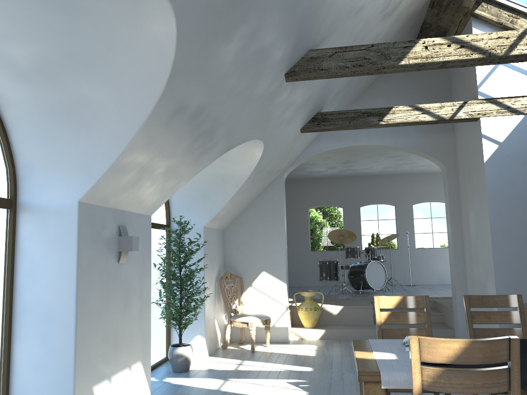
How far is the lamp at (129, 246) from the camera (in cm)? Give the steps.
Opposite edges: (124, 225), (124, 263)
Physical span: about 32.6 cm
Span in pixels = 263 - 225 = 38 px
Focal length: about 460 px
Depth = focal length * physical span / span in pixels = 460 * 32.6 / 38 = 394.6 cm
